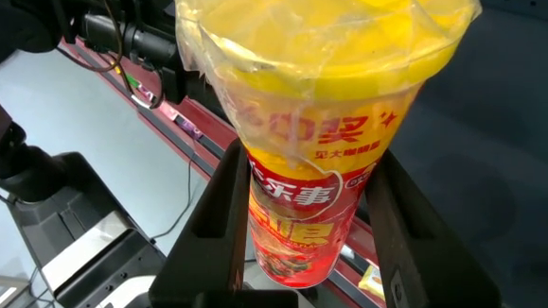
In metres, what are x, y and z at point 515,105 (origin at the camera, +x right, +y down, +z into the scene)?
(0.233, -0.047, 0.294)

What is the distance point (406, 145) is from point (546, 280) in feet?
0.486

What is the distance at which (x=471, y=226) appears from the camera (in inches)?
10.07

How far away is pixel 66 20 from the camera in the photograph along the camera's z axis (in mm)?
300

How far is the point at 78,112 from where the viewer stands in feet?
6.365

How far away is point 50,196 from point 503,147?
673 millimetres

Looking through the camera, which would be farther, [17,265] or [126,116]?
[126,116]

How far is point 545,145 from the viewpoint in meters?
0.270

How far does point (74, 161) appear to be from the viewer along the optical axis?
610 mm

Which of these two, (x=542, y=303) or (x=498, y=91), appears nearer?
(x=542, y=303)

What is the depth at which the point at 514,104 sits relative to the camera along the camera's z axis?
0.967ft

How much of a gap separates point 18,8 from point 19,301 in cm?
170.9

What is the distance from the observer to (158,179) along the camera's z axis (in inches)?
61.58

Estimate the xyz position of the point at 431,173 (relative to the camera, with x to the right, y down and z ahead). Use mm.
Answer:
(146, 18, 286)

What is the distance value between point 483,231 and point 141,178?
159.0cm

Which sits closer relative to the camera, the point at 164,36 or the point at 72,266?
the point at 164,36

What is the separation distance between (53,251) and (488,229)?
1.966 feet

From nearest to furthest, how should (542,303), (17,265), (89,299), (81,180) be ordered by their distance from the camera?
(542,303) < (89,299) < (81,180) < (17,265)

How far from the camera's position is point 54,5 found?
0.293m

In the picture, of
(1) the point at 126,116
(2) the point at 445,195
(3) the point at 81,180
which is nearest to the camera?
(2) the point at 445,195

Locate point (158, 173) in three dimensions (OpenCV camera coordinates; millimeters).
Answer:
(-584, 99, 1582)

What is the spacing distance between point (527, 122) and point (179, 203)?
1.395 meters

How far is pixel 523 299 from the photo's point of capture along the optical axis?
0.224 meters
